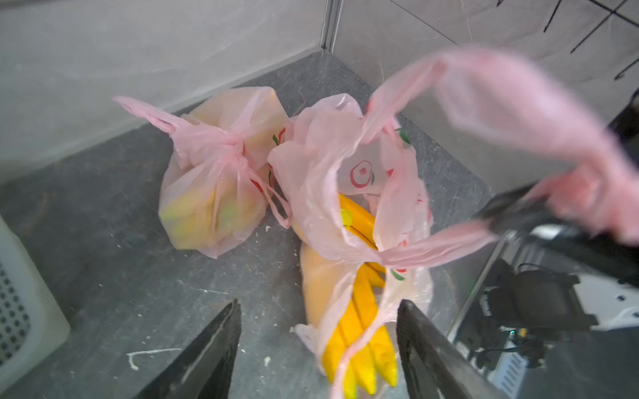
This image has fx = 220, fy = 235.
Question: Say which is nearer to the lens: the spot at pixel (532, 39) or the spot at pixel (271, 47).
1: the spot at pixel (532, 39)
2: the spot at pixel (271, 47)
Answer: 1

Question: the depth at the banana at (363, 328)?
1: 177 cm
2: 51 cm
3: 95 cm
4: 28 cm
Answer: 4

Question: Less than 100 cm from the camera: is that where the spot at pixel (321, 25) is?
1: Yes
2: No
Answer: 1

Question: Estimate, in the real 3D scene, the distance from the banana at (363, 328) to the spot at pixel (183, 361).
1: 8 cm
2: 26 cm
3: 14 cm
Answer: 2

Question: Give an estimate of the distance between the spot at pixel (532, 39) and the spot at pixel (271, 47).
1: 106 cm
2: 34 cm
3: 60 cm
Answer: 3

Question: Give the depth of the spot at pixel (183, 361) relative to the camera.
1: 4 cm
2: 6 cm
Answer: 2

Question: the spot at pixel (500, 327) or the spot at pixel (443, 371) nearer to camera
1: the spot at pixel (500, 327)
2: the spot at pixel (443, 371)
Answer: 2

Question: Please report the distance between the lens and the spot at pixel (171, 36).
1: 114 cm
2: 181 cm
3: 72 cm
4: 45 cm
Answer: 4

